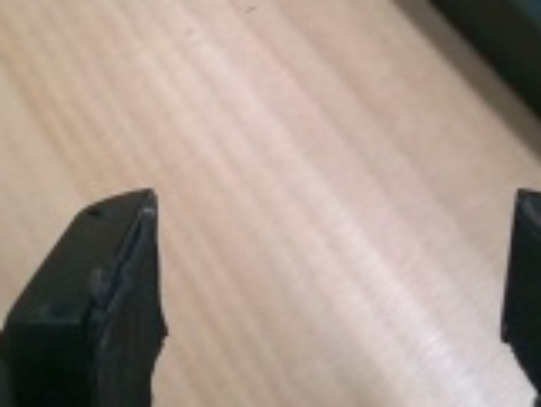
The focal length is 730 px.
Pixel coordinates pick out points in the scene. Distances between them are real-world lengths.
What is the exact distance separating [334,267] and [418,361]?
1.18 inches

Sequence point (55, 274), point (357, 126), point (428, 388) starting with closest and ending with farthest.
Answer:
point (55, 274), point (428, 388), point (357, 126)

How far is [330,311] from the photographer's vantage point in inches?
6.99

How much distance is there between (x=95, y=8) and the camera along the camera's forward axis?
0.212m

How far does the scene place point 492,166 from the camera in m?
0.188

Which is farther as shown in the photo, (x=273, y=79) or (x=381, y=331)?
(x=273, y=79)

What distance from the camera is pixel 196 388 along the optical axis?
17.3 cm

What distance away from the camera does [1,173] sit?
195 millimetres

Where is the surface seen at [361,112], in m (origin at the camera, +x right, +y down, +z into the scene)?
(0.024, -0.024, 0.195)

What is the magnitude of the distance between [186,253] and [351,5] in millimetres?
85

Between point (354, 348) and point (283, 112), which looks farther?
point (283, 112)

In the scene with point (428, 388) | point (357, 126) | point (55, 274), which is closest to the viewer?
point (55, 274)

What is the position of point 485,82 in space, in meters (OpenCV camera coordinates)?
(0.058, -0.033, 0.196)

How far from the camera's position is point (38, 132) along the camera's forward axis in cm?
19.8

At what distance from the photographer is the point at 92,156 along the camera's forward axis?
195mm

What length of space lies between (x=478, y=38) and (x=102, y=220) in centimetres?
13.6

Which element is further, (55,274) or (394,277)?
(394,277)

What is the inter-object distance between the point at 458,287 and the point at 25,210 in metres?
0.112

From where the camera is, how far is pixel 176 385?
173 millimetres

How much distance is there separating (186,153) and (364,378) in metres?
0.074

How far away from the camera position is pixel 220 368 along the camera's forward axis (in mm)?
174

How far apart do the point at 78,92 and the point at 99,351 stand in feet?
0.471

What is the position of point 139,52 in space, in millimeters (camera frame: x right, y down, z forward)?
(-37, -43, 206)
